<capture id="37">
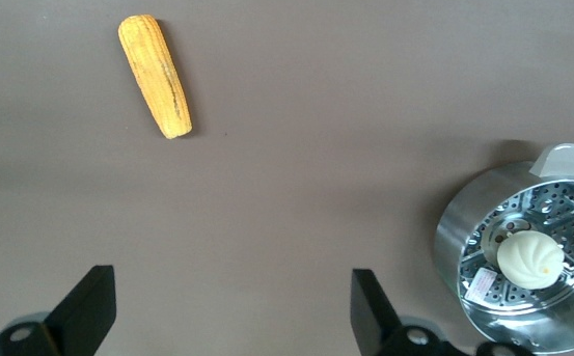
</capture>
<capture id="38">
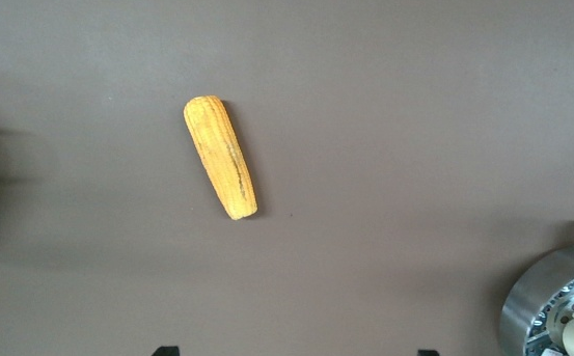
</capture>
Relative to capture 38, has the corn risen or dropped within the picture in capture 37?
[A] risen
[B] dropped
[A] risen
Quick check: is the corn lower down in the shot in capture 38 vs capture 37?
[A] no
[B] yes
[B] yes
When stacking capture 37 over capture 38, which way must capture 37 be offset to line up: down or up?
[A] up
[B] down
[B] down
